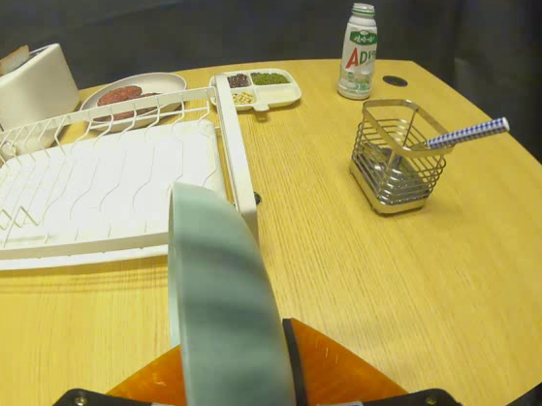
* **foreground pick, the round dish @ 132,93 vs the white toaster @ 26,90:** white toaster
* **the divided tray @ 257,88–the small white bottle @ 358,52 distance (centimetres):** 19.3
* **the white dish rack @ 78,194 z distance from camera (centimetres):** 34.7
